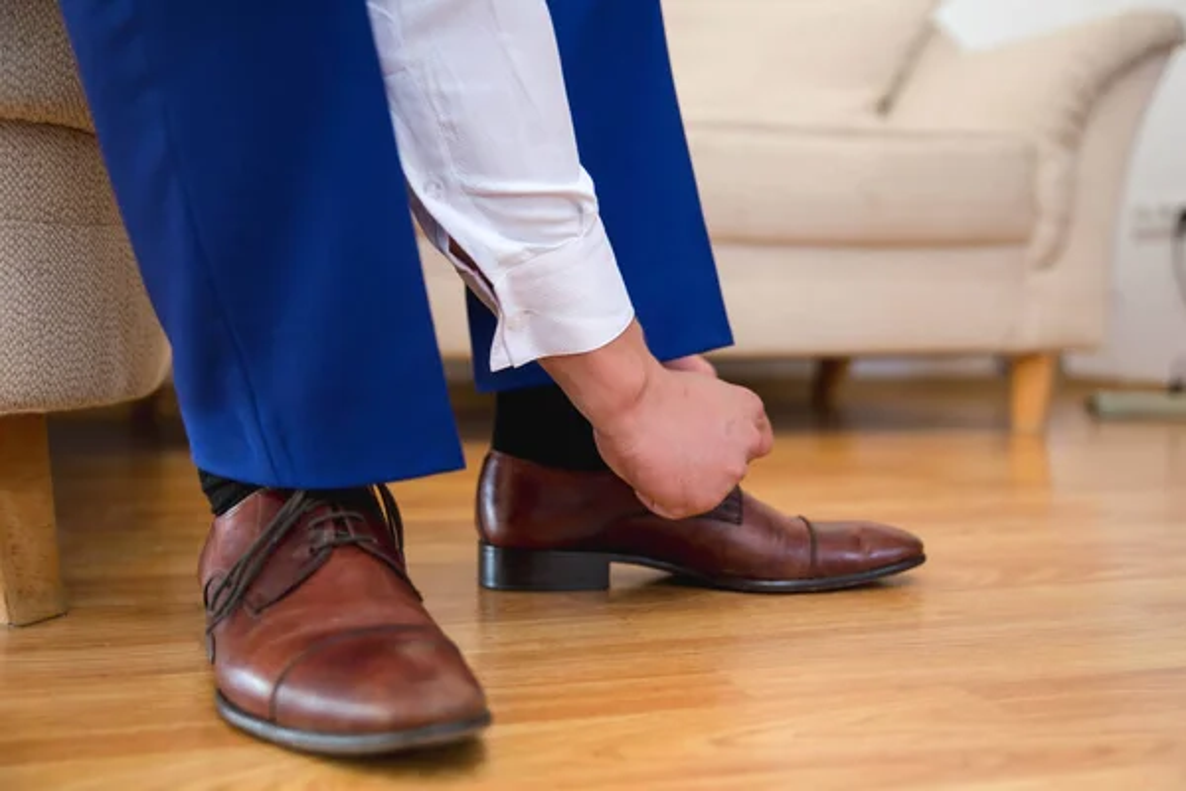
Guess the length of the shoe sole at <597, 572>. Answer in a sentence.
Answer:
The maximum extent of the shoe sole at <597, 572> is roughly 1.0 feet.
How big is the brown leather shoe at <696, 550> along its longest side? Answer in a sentence.
Answer:
The maximum extent of the brown leather shoe at <696, 550> is roughly 1.0 feet.
